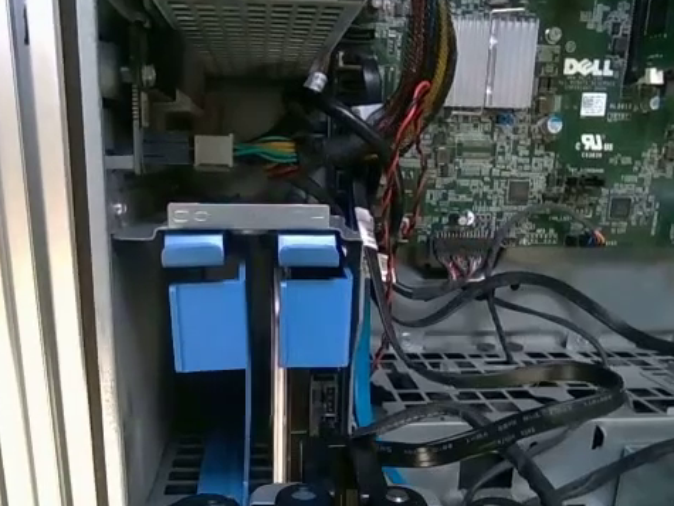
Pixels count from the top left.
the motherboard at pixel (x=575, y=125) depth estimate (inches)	12.1
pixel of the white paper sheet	no white paper sheet in view
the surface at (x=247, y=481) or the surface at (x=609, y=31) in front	surface at (x=247, y=481)
